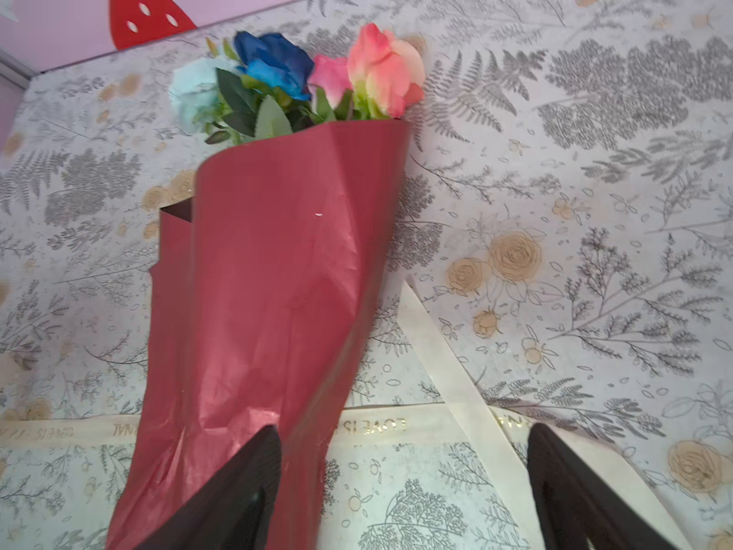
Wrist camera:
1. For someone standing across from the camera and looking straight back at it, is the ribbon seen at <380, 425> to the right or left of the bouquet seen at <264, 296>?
left
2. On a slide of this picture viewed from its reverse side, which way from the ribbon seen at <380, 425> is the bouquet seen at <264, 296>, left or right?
right
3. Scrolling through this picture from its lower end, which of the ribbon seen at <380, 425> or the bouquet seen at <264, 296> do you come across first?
the ribbon
